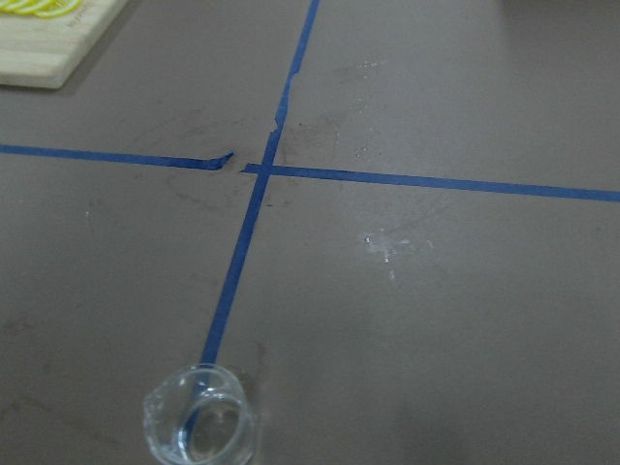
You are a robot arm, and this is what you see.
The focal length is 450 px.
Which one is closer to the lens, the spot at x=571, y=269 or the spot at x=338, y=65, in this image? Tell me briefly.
Going with the spot at x=571, y=269.
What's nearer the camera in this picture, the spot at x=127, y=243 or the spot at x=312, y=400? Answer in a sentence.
The spot at x=312, y=400 sits closer.
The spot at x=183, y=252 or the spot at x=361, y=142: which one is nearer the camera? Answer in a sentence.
The spot at x=183, y=252 is closest.
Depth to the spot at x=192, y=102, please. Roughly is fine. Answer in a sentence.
It's about 0.44 metres away.
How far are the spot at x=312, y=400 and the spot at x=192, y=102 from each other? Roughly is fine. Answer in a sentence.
It's about 0.31 metres.
